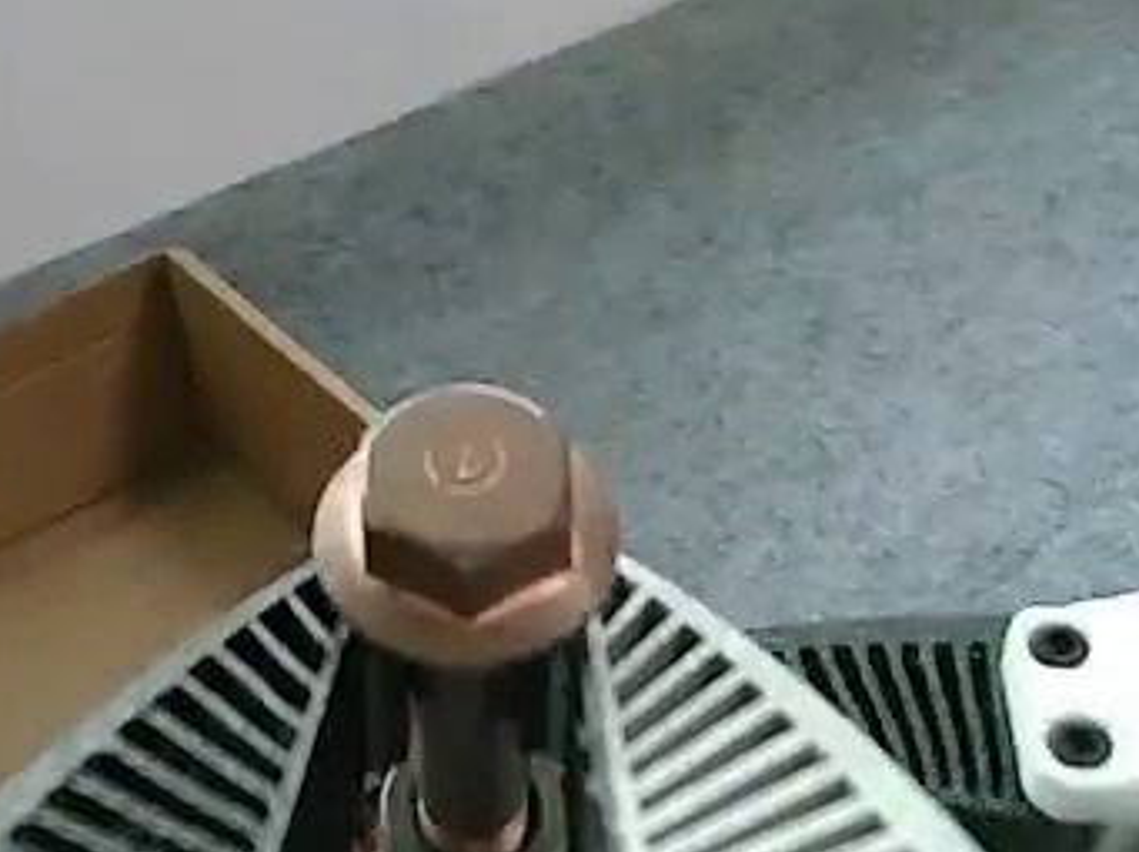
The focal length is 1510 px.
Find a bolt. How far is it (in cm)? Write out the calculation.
Pixel: (472, 469)
Endpoints: (467, 385), (467, 613)
Size in pixels = 613 - 385 = 228 px
Real size ~ 1.7 cm
Depth = focal length * real size / size in pixels = 1510 * 1.7 / 228 = 11.3 cm
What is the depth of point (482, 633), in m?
0.105
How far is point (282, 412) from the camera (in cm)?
35.9
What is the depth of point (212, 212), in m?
0.508
